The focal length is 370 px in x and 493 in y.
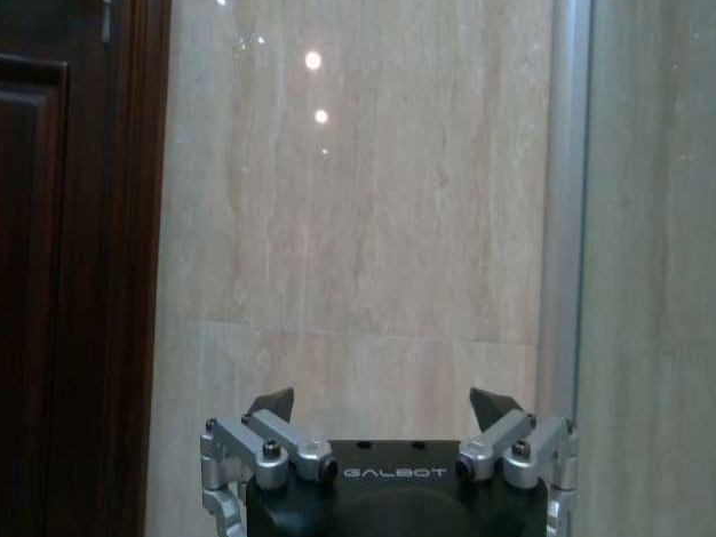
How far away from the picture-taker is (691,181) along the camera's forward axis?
51.6 centimetres

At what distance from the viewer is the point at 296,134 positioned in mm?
487

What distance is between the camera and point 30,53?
56.4 centimetres

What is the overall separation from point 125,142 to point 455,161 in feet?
1.369

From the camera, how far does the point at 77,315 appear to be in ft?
1.841

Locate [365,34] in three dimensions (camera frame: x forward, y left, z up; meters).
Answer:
(0.496, -0.010, 0.232)

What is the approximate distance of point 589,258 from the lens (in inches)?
19.00

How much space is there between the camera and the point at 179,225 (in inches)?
18.71

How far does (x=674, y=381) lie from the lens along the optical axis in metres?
0.506

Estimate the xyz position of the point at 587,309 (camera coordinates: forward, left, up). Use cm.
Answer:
(48.0, -30.2, -4.0)

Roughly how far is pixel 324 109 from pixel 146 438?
385 millimetres

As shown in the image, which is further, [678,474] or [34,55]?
[34,55]

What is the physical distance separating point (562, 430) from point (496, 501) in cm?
5.1

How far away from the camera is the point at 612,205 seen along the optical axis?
501 millimetres

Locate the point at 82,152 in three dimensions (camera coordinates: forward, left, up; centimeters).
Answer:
(56.5, 41.3, 13.1)

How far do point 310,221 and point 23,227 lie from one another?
44.2 cm

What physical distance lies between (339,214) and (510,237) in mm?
232

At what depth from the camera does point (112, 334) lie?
453 millimetres

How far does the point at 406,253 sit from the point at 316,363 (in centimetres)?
16.0

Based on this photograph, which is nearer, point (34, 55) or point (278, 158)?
point (278, 158)

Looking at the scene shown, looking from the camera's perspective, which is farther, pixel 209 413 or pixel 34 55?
pixel 34 55
